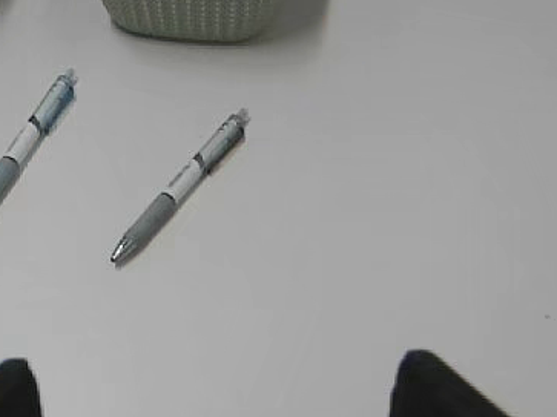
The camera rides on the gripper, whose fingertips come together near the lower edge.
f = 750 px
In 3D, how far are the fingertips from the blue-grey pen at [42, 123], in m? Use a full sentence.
Measured from the fingertips, the blue-grey pen at [42, 123] is 0.398 metres away.
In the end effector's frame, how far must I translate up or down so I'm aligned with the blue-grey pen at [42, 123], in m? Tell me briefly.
It's 0.049 metres down.
